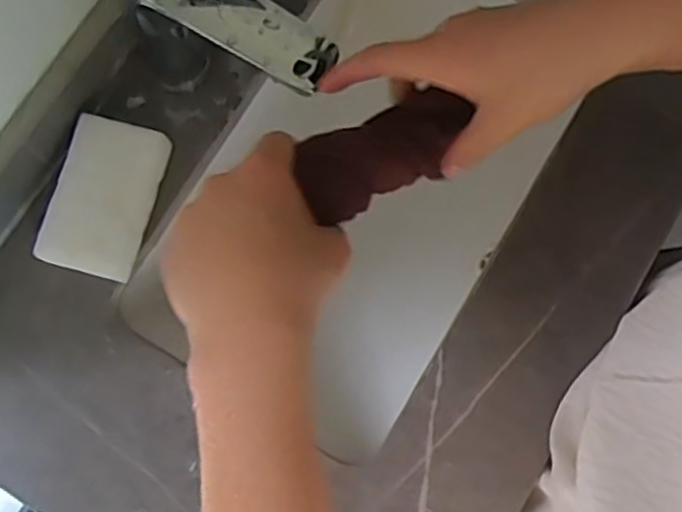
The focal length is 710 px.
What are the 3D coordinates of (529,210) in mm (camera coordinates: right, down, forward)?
(129, -31, 484)

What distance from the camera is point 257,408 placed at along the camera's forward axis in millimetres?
254

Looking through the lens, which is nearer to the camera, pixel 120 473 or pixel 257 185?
pixel 257 185

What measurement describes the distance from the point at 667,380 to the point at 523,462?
0.162 meters

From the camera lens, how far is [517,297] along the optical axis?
47.2 cm

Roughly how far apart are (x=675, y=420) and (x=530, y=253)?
20.0cm

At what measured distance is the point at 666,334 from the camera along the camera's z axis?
0.330 meters

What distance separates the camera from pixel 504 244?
1.576ft

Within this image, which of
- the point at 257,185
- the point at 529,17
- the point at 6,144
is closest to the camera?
the point at 257,185

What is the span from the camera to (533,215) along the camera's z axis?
0.483 m

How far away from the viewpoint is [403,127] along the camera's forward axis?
0.363 metres

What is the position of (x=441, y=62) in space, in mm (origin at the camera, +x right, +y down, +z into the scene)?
(49, -94, 344)

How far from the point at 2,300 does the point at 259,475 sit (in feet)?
0.973

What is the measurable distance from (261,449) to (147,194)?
27.2cm

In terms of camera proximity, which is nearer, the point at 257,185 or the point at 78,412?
the point at 257,185

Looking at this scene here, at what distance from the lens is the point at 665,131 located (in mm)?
478

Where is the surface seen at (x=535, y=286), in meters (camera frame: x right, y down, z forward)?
(0.130, 0.021, 0.474)

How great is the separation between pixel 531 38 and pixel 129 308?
0.302 metres

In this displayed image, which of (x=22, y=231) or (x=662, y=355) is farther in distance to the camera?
(x=22, y=231)

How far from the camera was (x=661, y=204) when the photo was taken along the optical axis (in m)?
0.478

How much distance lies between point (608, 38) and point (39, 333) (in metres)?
0.379

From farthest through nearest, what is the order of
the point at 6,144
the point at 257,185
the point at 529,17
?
the point at 6,144 > the point at 529,17 > the point at 257,185

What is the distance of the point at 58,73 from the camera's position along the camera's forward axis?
0.456 meters
